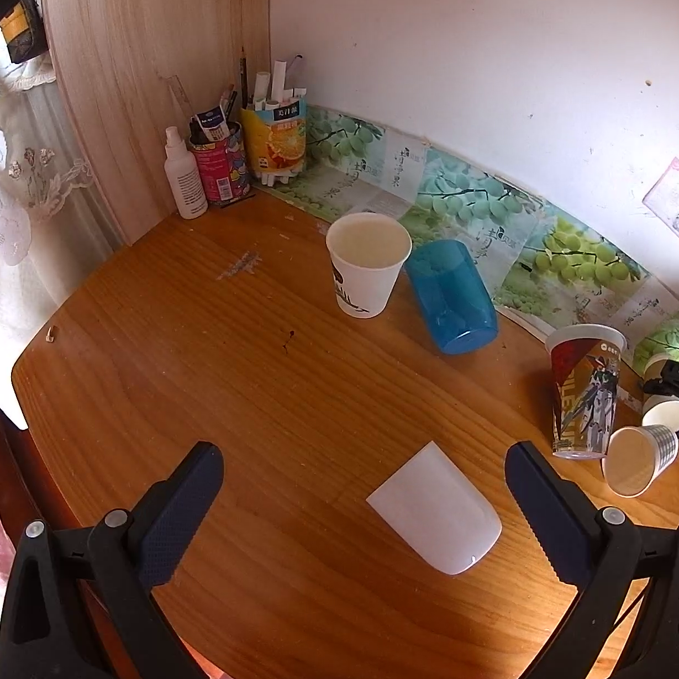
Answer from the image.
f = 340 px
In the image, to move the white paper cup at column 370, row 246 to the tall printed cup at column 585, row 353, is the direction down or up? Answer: down
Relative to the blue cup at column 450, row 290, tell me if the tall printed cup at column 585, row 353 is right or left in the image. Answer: right
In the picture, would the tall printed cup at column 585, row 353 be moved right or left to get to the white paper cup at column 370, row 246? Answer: left
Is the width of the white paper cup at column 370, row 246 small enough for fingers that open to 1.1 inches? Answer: no
